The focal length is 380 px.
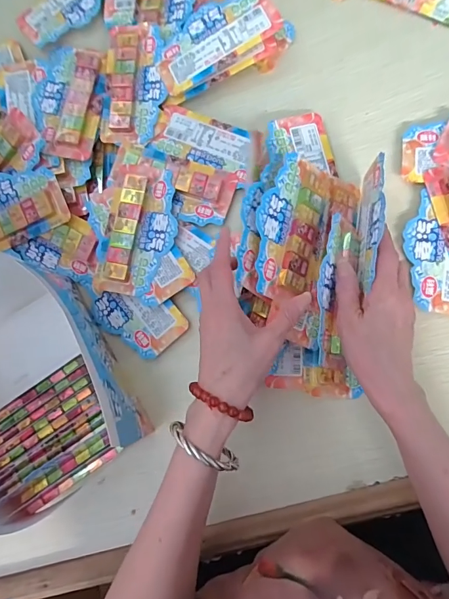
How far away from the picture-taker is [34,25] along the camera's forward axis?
1.568 feet

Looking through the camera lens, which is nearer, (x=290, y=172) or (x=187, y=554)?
(x=187, y=554)

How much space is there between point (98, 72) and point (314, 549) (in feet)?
1.736

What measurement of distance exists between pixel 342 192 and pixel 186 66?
0.234 m

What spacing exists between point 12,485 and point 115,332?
6.85 inches

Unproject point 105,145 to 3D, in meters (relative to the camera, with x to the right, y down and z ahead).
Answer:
(-0.143, -0.185, 0.452)

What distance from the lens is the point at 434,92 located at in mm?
415

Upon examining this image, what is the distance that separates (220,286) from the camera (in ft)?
1.023

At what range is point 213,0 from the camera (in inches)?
17.53

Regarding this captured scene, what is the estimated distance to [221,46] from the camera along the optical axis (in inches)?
16.65

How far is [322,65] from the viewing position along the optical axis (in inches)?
17.02

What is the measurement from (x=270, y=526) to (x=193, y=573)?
10.7 centimetres

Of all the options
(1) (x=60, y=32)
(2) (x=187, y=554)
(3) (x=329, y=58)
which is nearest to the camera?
(2) (x=187, y=554)

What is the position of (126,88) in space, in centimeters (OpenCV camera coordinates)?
(-11.5, -24.7, 43.9)

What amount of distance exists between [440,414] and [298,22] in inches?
18.07

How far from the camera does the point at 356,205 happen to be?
397mm

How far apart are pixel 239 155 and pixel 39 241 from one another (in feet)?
0.820

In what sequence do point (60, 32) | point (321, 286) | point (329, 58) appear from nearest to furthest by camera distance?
point (321, 286)
point (329, 58)
point (60, 32)

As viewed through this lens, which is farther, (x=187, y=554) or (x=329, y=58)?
(x=329, y=58)

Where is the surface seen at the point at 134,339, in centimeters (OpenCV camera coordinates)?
(-10.0, 4.5, 41.5)

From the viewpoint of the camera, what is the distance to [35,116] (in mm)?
434

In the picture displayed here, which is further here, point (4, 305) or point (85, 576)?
point (4, 305)

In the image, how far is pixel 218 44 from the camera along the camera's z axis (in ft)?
1.391
